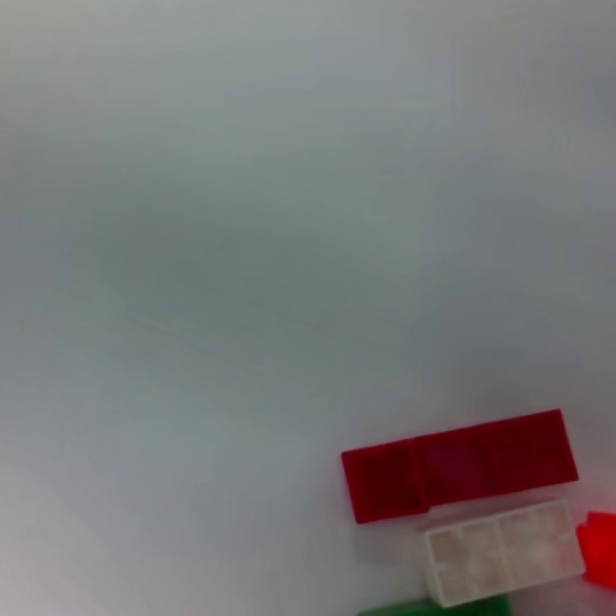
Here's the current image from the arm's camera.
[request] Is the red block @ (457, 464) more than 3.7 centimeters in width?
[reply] No.
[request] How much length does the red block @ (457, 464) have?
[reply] My estimate is 5.0 centimeters.
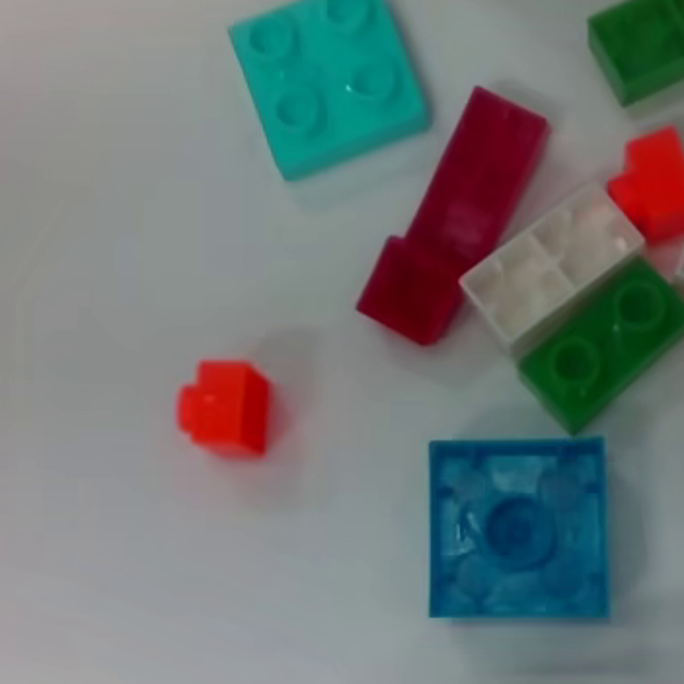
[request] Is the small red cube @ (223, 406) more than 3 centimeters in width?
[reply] No.
